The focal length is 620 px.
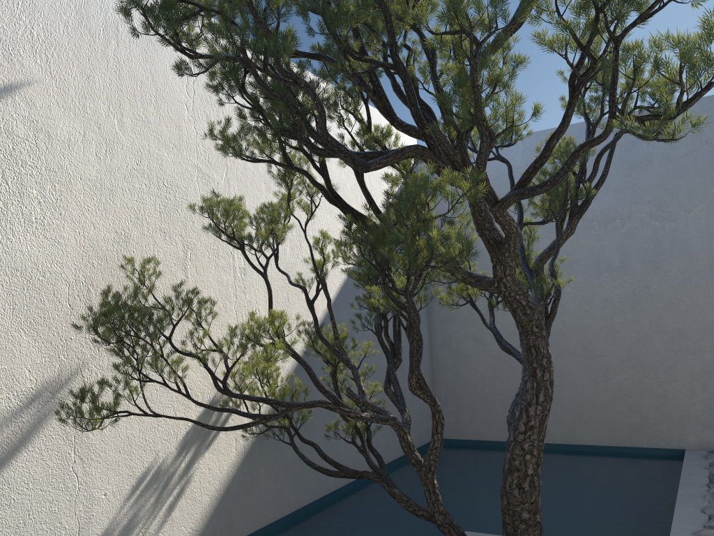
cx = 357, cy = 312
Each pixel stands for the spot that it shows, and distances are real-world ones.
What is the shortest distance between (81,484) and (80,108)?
5.46 feet

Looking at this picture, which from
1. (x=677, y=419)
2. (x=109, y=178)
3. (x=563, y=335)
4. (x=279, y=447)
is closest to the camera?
(x=109, y=178)

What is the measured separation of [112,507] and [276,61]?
6.83 feet

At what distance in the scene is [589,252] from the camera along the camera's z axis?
525 centimetres

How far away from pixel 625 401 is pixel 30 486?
14.5 feet

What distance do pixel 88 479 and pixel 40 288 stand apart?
2.81 feet

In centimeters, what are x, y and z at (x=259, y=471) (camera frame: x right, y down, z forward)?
(-59, 95, 369)

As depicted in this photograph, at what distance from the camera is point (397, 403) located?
3081 mm

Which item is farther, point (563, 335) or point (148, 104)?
point (563, 335)

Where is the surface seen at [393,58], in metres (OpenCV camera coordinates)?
(0.13, -0.89, 2.15)

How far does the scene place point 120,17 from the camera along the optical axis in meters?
3.00

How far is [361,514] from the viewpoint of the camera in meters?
3.97

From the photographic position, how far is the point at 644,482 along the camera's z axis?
4.26 m

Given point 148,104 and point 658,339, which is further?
point 658,339

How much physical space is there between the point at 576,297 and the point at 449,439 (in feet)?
5.85

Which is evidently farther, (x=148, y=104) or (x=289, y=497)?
(x=289, y=497)

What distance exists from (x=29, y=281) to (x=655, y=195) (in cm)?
456

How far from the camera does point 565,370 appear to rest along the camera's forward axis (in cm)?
537

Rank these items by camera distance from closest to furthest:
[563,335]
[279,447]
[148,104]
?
[148,104] < [279,447] < [563,335]

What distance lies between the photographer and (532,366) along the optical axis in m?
2.62

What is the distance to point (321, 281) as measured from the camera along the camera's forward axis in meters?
3.09

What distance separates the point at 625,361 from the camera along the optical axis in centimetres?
512

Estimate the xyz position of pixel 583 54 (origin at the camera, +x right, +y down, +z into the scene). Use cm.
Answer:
(63, -72, 171)
